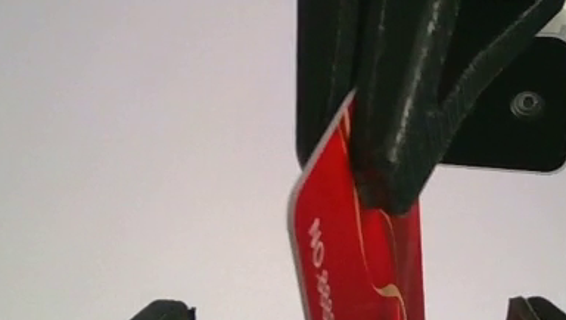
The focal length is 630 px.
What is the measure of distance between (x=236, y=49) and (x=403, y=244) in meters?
0.537

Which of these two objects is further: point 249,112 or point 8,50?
point 249,112

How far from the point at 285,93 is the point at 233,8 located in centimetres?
10.0

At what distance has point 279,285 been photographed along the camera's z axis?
1.883 feet

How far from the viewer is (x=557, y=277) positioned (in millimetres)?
708

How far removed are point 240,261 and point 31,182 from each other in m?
0.182

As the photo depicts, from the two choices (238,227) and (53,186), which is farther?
(238,227)

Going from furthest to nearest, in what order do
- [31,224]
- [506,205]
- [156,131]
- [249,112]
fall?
[506,205] > [249,112] > [156,131] > [31,224]

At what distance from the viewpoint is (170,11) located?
602mm

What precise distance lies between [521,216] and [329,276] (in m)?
0.691

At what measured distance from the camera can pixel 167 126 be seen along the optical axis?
57.3cm

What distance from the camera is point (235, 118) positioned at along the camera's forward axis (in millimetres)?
599

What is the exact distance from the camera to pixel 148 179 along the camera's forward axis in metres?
0.553

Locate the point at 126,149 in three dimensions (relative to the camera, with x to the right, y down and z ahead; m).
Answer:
(-0.132, -0.010, 0.553)

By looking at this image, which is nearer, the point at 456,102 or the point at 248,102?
the point at 456,102

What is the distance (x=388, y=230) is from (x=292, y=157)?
0.522 metres

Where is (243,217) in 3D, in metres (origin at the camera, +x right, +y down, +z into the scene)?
(-0.033, 0.050, 0.577)

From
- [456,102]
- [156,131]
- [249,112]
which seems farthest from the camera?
[249,112]

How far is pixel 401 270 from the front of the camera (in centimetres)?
9.8

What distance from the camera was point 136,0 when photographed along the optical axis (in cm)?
59.2

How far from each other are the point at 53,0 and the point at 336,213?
548 millimetres

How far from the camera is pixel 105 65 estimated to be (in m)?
0.565

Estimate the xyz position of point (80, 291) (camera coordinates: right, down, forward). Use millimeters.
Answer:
(-154, 99, 512)
